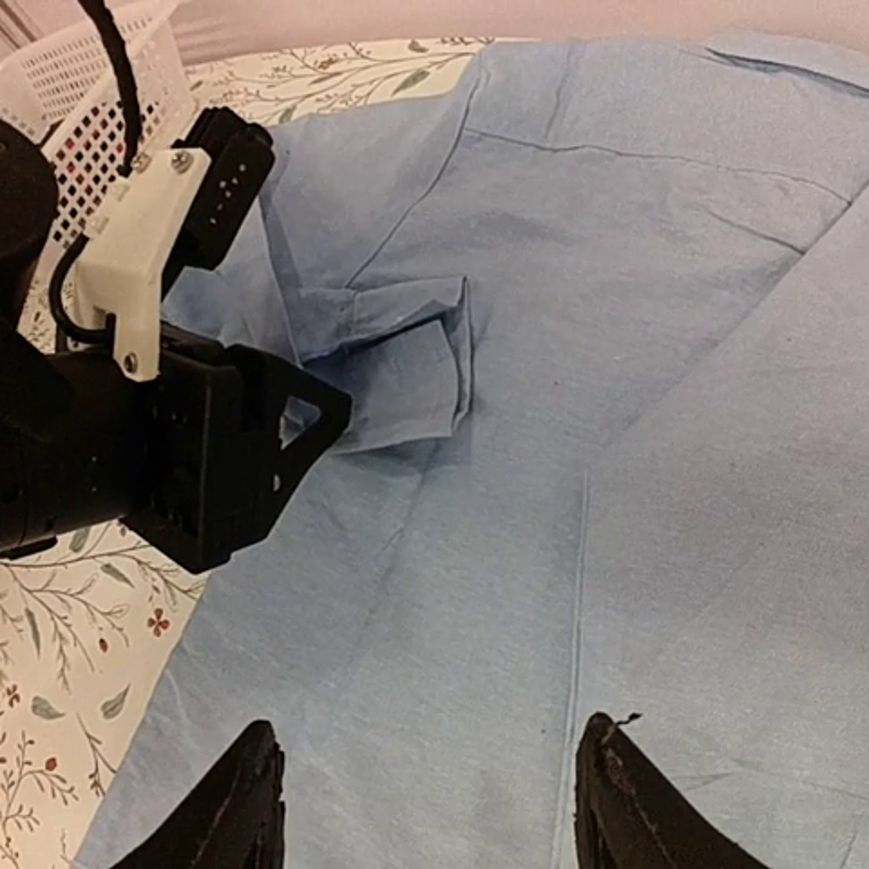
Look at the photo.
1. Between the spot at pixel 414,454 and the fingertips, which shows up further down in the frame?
the fingertips
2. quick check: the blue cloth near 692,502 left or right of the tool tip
right
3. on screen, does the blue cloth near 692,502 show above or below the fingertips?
above
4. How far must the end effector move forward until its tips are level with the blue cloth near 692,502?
0.133 m
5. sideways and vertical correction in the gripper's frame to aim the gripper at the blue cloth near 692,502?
right by 0.109 m / down by 0.036 m
